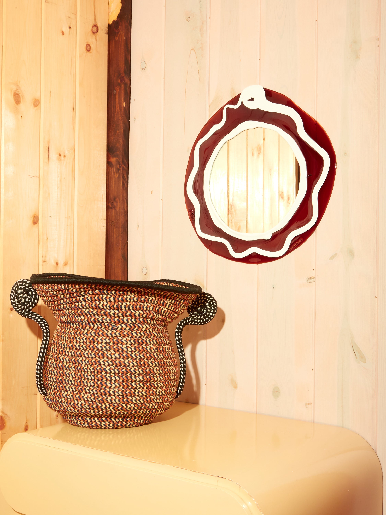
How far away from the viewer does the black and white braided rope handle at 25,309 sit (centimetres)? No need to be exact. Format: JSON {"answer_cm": 147}
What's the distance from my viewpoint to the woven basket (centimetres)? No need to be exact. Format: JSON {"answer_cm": 137}
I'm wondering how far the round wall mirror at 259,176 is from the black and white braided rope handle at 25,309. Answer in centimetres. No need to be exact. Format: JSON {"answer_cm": 60}
